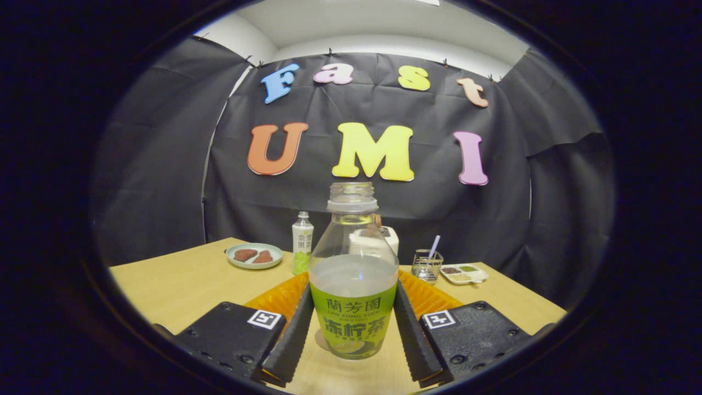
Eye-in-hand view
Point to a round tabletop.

Not visible.

